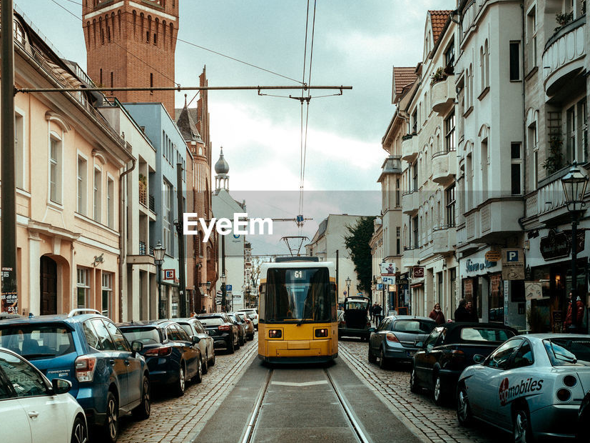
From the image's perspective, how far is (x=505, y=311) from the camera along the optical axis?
87.1ft

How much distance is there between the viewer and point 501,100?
985 inches

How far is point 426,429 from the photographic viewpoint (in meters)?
10.9

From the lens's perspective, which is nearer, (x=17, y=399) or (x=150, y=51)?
(x=17, y=399)

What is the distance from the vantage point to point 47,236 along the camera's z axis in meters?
22.9

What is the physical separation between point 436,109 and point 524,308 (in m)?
13.6

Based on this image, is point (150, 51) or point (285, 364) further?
point (150, 51)

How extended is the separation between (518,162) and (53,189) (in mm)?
14411

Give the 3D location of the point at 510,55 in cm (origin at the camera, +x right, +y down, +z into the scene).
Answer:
(677, -521, 2507)

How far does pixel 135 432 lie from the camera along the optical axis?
35.8 feet

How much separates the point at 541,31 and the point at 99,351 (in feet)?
56.5

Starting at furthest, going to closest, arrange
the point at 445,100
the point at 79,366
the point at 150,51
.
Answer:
1. the point at 150,51
2. the point at 445,100
3. the point at 79,366

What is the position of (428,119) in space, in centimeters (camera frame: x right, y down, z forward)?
(734, -559, 4389)

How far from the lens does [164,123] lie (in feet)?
165

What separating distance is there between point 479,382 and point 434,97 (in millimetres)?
27369

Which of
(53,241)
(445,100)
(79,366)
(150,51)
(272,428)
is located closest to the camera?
(79,366)

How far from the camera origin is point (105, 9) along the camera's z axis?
70064mm

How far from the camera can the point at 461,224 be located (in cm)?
3225

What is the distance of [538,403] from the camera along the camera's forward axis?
8.29m

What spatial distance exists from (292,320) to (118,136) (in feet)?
48.0

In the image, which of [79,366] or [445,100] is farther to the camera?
[445,100]

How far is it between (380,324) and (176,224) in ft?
76.8

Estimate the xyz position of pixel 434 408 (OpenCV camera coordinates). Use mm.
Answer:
(2288, 3068, 13114)
